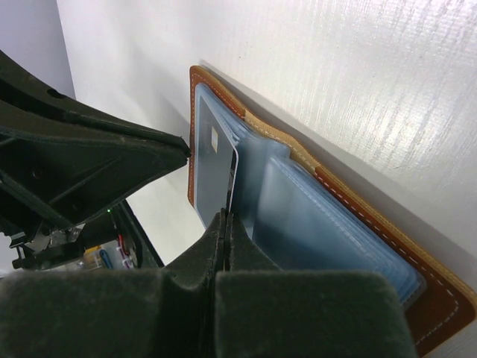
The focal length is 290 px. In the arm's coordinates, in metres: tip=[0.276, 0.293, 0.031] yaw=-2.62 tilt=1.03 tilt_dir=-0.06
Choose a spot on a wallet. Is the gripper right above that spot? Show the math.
Wallet: pixel (300, 214)
Going straight down, the gripper lands at: (252, 210)
Offset right in the picture ≈ 0.047 m
Offset up in the picture ≈ 0.024 m
Picture right, in the arm's axes = (cos(yaw), sin(yaw)) = (cos(-2.62), sin(-2.62)) = (-0.867, -0.498)
Picture up, in the arm's axes = (-sin(yaw), cos(yaw)) = (0.498, -0.867)
Move = offset right × picture right + offset up × picture up = 0.047 × (-0.867, -0.498) + 0.024 × (0.498, -0.867) = (-0.029, -0.044) m
New position = tip + move = (0.276, 0.293) + (-0.029, -0.044) = (0.247, 0.249) m
Length of the move = √((-0.029)² + (-0.044)²) = 0.053 m
Lined up (within 0.02 m)? 0.053 ≥ 0.02, so no
